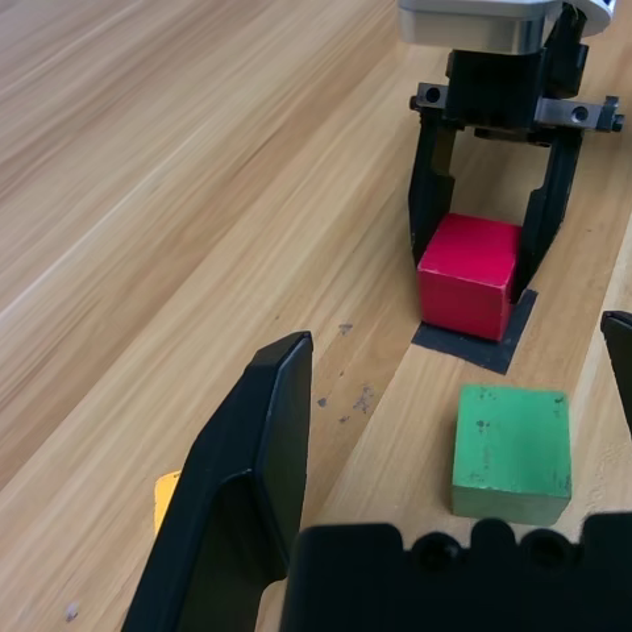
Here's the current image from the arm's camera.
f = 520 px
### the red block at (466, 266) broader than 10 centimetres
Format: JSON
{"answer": false}

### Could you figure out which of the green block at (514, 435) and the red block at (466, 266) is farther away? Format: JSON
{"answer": "red block"}

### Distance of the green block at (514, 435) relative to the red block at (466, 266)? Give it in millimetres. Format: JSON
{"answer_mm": 80}

